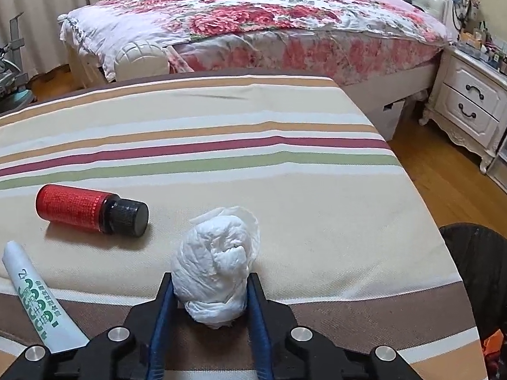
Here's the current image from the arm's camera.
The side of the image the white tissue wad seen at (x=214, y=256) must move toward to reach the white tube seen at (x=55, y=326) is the left.
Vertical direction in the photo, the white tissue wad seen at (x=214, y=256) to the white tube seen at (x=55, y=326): down.
